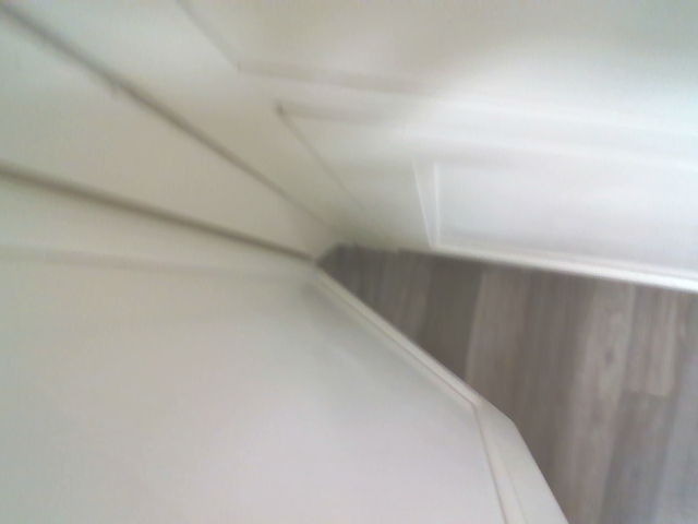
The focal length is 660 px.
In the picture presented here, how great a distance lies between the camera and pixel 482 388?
93.3cm

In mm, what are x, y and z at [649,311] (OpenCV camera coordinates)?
(407, 76, 908)

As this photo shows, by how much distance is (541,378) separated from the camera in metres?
0.924

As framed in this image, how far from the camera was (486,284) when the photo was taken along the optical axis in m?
0.935

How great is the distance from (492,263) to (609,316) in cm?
17.2

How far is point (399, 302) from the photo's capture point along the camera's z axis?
949mm

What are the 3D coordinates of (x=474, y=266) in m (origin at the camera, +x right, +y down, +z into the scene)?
(0.177, 0.016, 0.937)

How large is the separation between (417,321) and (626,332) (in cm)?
28.4

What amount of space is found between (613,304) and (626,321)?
0.095 ft

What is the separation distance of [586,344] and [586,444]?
13.7cm

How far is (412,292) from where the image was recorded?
3.109 feet

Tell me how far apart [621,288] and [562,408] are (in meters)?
0.184

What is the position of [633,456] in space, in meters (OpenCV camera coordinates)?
(0.384, 0.273, 0.907)

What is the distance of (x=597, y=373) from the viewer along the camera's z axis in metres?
0.916

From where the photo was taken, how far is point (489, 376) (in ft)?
3.059

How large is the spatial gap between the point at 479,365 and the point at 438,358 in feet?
0.186

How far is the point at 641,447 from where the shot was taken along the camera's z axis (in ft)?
2.972

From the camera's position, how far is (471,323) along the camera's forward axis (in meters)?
0.937
